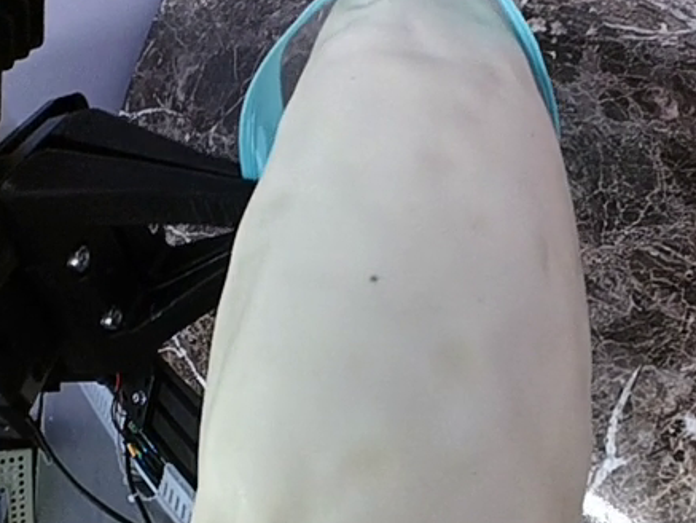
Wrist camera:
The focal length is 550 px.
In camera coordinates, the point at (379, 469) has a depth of 6.5 centimeters.
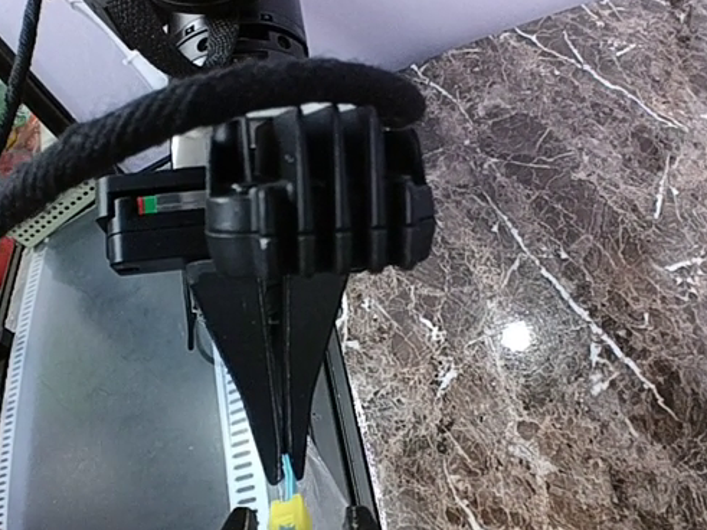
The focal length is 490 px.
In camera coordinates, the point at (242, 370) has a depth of 14.0 centimeters.
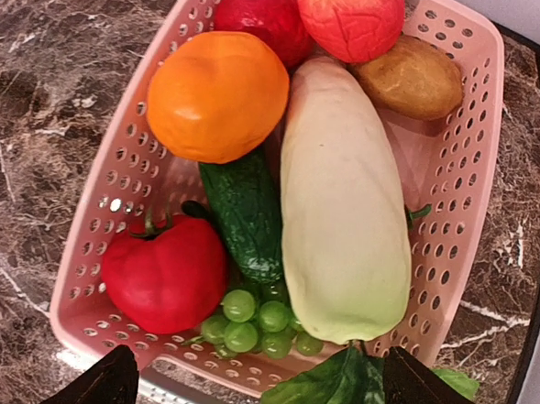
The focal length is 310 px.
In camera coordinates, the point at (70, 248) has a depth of 14.8 centimeters.
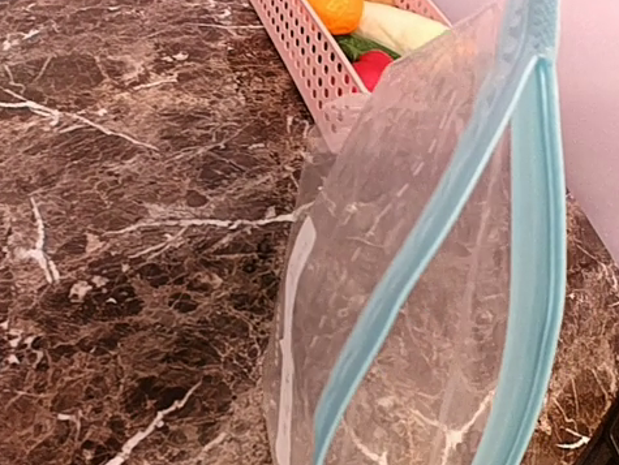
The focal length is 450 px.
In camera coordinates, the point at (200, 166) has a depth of 34.8 centimeters.
